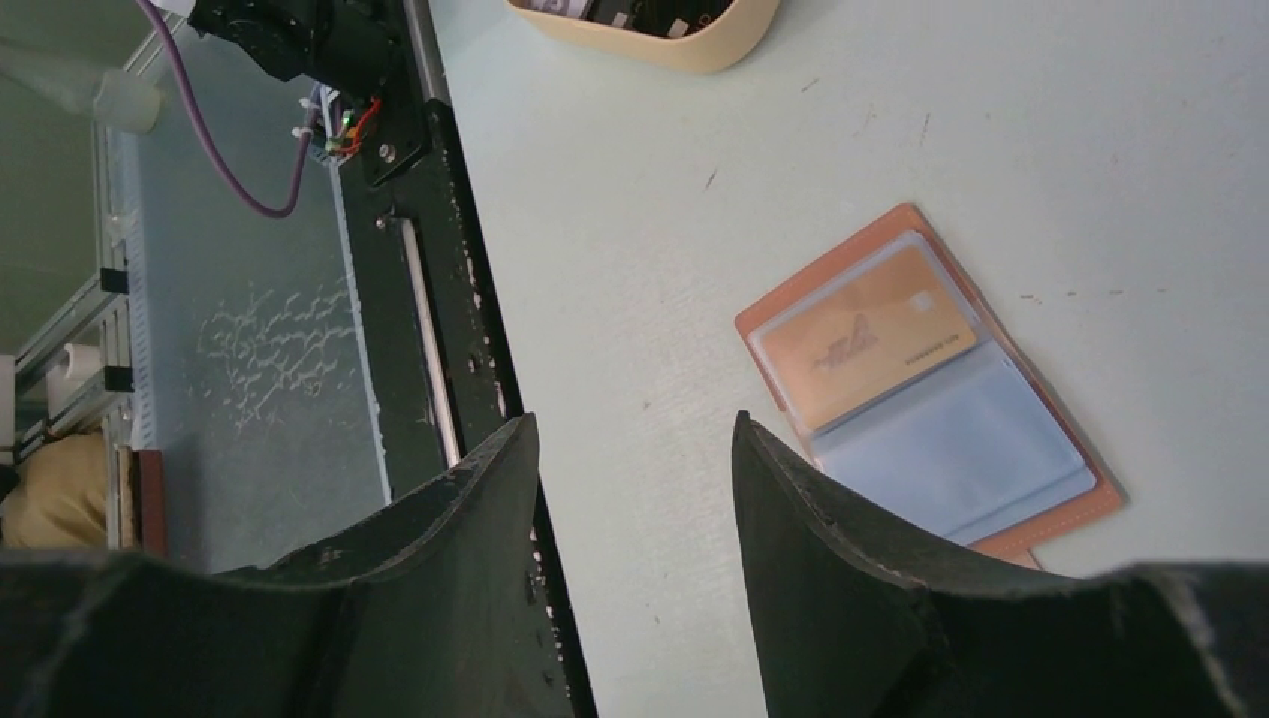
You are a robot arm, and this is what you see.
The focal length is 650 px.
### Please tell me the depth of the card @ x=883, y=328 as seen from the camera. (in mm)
300

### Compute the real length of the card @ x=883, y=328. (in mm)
88

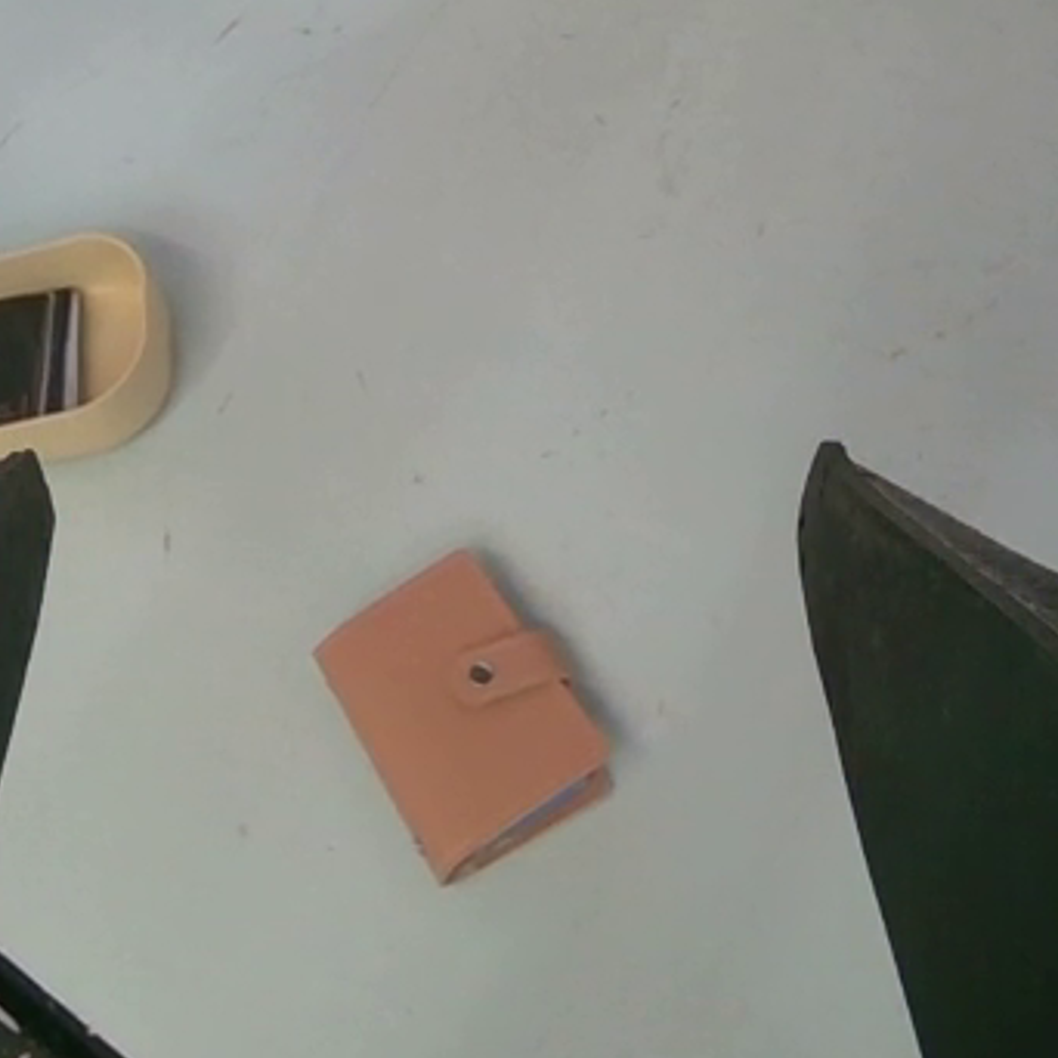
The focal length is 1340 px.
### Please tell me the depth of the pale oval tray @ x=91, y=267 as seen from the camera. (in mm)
662

